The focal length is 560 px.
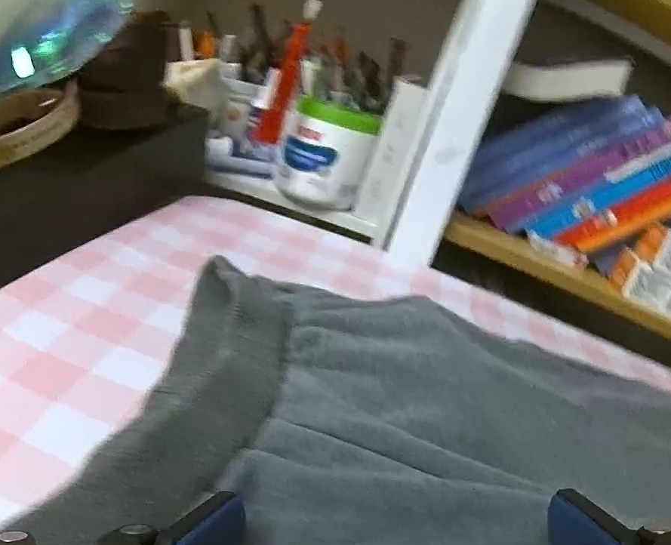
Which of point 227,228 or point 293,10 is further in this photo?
point 293,10

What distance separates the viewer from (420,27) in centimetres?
69.0

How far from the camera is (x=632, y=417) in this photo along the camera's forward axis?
29.5 cm

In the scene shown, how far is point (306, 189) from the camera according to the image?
0.547 metres

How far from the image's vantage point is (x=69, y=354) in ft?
0.733

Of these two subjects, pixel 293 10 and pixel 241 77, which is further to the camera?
pixel 293 10

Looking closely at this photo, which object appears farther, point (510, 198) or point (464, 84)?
point (510, 198)

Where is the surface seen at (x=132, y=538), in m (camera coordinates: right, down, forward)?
(-0.039, 0.047, 0.090)

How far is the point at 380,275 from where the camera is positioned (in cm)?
43.4

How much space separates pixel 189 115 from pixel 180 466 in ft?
1.309

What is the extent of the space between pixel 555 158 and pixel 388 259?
0.680 feet

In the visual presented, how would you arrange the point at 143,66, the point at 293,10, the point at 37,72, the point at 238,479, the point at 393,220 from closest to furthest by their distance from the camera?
the point at 238,479, the point at 37,72, the point at 143,66, the point at 393,220, the point at 293,10

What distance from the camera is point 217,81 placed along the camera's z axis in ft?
1.942

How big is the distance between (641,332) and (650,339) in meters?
0.013

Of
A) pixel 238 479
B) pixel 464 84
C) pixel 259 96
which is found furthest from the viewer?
pixel 259 96

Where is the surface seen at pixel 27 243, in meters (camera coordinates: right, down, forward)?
(-0.179, -0.023, 0.293)

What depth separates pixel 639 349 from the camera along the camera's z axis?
1.680ft

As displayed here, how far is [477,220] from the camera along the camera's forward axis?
55.0 centimetres

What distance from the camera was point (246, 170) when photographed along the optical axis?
58.1 cm

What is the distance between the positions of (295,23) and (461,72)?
0.370 m

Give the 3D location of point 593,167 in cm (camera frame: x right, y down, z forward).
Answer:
(25.3, -11.2, 51.8)

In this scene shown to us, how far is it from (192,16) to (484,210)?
50.7cm

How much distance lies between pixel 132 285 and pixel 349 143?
0.295 m
